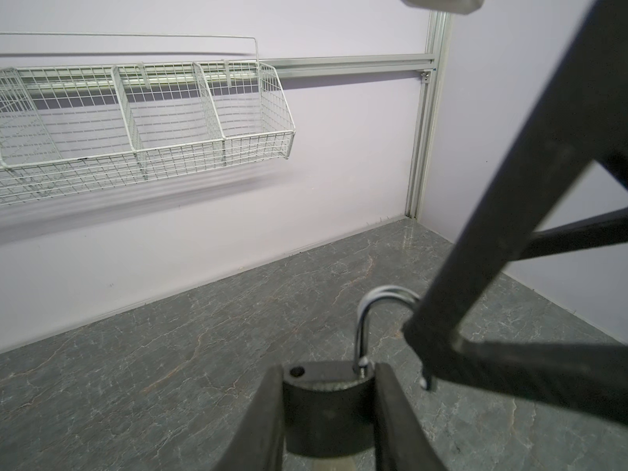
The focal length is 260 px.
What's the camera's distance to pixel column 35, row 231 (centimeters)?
46.4
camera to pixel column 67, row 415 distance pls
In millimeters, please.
384
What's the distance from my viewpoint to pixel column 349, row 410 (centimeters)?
8.7
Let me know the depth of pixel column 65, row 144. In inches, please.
16.7
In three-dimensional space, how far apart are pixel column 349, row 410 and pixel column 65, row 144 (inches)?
21.8
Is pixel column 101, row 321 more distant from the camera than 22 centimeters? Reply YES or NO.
YES.
